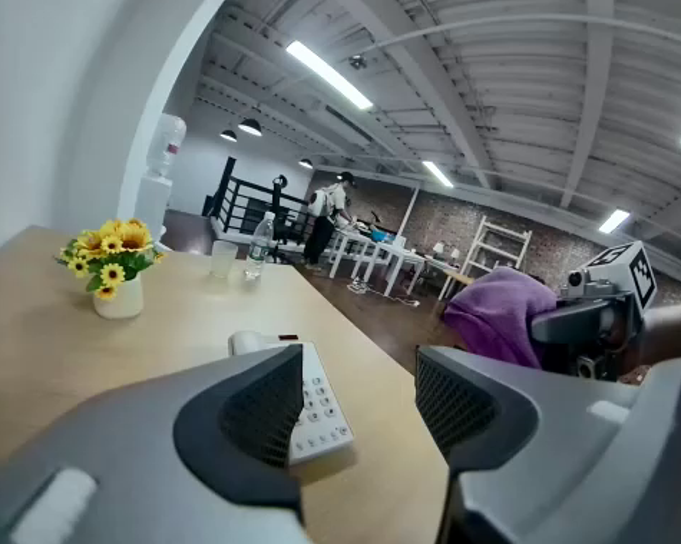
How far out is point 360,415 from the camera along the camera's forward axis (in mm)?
369

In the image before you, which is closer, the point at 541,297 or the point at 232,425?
the point at 232,425

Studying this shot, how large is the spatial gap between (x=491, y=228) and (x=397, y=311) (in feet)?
9.977

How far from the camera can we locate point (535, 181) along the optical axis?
2.635 meters

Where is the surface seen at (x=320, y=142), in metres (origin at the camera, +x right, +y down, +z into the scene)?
(-0.585, -3.494, 5.222)

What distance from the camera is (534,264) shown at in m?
3.579

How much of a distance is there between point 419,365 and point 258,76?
5019 mm

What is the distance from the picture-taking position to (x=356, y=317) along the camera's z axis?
2.618 metres

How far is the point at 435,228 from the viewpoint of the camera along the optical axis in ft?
16.336

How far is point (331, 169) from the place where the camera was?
541.8cm

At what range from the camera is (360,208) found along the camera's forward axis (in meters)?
6.110

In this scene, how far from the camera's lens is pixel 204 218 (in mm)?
4008

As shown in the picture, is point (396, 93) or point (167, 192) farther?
point (396, 93)

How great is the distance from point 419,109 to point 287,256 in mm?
3202

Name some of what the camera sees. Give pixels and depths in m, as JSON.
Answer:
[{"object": "purple cloth", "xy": [503, 315], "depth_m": 0.155}]

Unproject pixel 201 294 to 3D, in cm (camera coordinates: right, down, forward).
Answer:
(-36.7, 6.5, 52.7)

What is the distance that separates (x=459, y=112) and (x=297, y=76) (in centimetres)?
244.5

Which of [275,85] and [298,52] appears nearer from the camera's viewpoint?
[298,52]
